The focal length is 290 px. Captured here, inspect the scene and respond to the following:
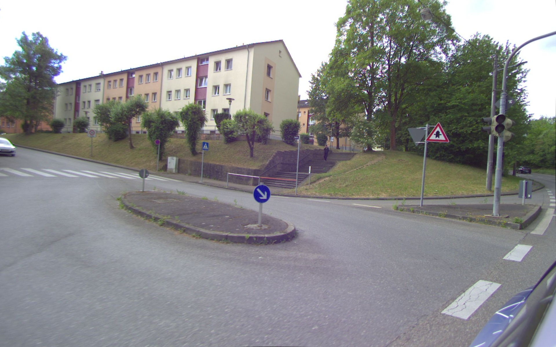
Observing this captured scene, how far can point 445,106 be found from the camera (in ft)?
101

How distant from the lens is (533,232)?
7027mm

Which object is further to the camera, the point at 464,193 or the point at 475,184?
the point at 475,184

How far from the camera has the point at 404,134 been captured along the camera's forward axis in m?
58.1

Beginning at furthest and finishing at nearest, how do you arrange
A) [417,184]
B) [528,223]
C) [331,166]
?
1. [331,166]
2. [417,184]
3. [528,223]

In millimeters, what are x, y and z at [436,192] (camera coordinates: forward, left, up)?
(19355, -10908, -1438)

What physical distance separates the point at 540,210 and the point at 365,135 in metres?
22.3

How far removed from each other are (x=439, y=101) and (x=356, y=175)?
15.9 metres

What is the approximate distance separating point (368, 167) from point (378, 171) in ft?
5.76

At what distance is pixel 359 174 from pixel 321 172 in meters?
3.02

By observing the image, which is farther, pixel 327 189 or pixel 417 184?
pixel 417 184

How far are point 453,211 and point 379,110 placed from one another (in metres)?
30.2

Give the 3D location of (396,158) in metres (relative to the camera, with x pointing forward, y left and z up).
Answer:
(29.18, -12.40, 1.15)

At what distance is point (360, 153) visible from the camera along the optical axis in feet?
106

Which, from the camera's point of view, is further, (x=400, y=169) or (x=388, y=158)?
(x=388, y=158)

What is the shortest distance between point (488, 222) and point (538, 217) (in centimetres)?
236

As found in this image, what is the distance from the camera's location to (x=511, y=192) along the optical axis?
20.1 m

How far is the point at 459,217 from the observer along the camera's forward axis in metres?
9.31

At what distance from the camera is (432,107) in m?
31.3

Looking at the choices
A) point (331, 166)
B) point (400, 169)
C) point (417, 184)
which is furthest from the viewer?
point (331, 166)

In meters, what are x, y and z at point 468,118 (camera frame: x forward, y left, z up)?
(28.25, -19.13, 4.91)

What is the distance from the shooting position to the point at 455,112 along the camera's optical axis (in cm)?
2870

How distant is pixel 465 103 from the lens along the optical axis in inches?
1090
